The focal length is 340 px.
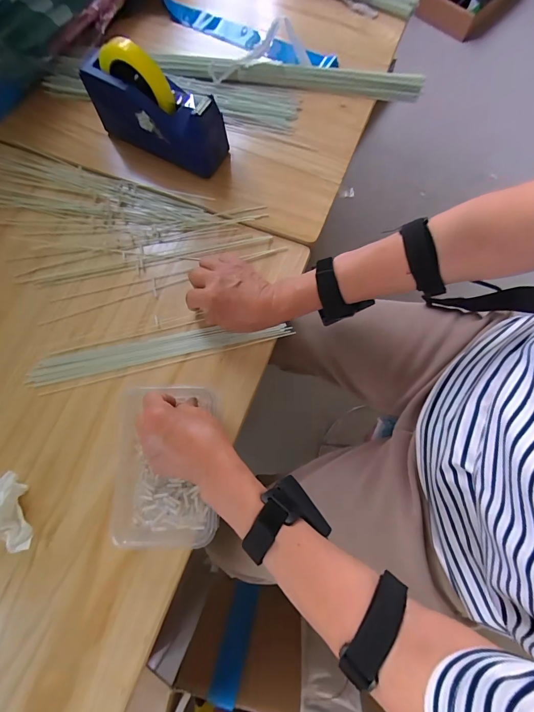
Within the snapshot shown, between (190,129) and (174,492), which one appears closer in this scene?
(174,492)

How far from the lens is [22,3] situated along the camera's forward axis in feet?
1.753

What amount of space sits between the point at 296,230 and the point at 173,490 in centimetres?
40.0

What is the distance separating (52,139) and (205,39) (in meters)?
0.336

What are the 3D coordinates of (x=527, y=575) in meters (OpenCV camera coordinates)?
(0.154, 0.130, 0.202)

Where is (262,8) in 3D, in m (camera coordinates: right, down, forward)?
(-0.009, -0.657, 0.646)

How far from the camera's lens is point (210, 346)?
480 mm

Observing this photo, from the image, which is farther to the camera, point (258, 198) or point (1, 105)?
point (1, 105)

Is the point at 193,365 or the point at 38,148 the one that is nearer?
the point at 193,365

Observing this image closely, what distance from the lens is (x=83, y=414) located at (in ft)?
1.494

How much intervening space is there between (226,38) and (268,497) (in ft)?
2.590

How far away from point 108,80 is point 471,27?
1394 mm

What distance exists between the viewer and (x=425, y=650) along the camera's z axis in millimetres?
222

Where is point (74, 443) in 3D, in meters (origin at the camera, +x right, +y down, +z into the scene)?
(-0.251, 0.114, 0.445)

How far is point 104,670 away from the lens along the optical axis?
385 mm

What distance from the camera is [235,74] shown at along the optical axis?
1.913ft

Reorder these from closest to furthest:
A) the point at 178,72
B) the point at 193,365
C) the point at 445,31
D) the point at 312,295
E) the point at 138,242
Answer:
the point at 312,295 < the point at 193,365 < the point at 138,242 < the point at 178,72 < the point at 445,31

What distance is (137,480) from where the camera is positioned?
0.415 m

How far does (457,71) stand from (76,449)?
5.353 ft

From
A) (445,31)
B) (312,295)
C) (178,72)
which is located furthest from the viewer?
(445,31)

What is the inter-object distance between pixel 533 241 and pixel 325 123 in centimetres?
42.8

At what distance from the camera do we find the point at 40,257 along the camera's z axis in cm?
51.6

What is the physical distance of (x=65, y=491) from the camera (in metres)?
0.430
